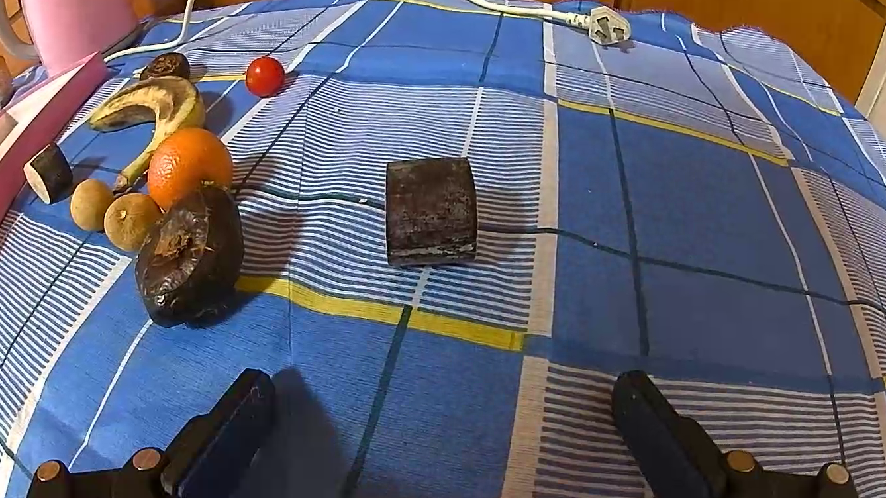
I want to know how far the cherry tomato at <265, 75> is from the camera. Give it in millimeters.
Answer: Maybe 214 millimeters.
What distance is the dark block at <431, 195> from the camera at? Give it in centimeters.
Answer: Looks like 11.9 centimeters.
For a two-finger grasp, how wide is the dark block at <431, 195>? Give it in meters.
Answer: 0.027 meters wide.
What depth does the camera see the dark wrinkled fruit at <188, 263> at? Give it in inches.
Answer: The camera is 4.2 inches from the dark wrinkled fruit at <188, 263>.
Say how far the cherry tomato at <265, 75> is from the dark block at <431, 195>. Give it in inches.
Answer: Roughly 6.6 inches.
